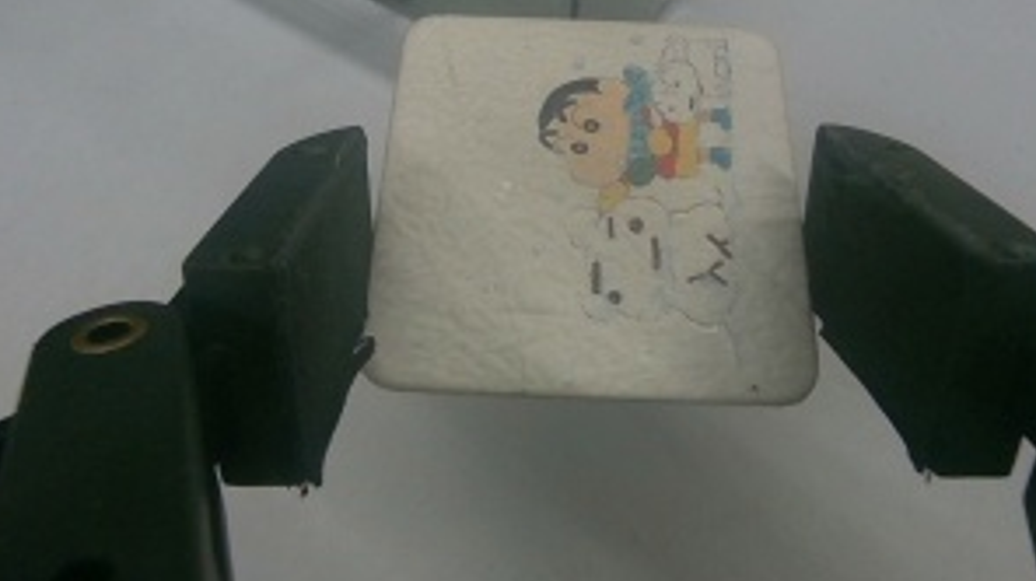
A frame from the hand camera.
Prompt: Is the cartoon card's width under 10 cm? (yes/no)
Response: yes

